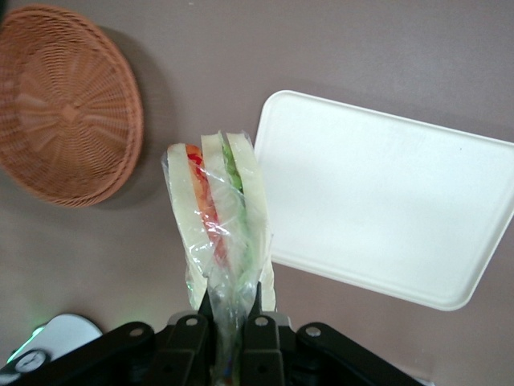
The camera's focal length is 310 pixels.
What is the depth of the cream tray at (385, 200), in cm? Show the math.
True span ≈ 27.1 cm
Edges: (358, 286), (398, 117)
Span in pixels = √((398 - 358)² + (286 - 117)²) = 174 px
Distance from the camera = focal length · true span / span in pixels = 310 · 27.1 / 174 = 48.3 cm
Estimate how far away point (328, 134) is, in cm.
45.4
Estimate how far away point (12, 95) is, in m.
0.516
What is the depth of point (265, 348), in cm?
9.6
